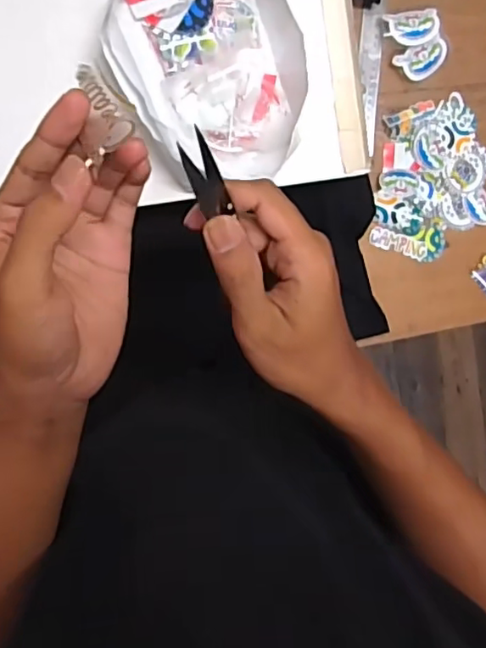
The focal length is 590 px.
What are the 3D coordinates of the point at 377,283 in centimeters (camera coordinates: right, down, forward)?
(17.2, -5.4, 73.9)

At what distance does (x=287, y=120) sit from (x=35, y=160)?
0.302 metres

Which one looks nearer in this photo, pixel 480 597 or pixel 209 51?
pixel 480 597

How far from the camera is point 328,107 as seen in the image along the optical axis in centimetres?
53.2

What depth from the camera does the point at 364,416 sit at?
1.133 feet

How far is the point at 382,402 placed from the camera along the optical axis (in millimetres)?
355

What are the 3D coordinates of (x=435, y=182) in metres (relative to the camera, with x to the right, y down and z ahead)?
(0.243, -0.180, 0.717)

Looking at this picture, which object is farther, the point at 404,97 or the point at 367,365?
the point at 404,97

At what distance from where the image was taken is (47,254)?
0.266m

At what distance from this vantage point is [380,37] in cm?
67.3

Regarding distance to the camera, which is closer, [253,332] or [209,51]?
[253,332]

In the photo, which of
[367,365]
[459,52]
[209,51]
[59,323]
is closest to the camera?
[59,323]

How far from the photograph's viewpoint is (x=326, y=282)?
1.014 feet

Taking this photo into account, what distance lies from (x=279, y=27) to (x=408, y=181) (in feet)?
0.954

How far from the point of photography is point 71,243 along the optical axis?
1.025 feet

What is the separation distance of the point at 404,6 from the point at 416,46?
59mm

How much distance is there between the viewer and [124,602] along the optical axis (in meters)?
0.326

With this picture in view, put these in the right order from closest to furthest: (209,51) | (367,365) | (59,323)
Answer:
(59,323) → (367,365) → (209,51)

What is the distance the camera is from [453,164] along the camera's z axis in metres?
0.714

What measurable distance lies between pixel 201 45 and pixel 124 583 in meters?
0.413

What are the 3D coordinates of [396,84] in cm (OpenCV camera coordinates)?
(19.0, -29.7, 69.3)

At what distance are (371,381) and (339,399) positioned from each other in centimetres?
3.2
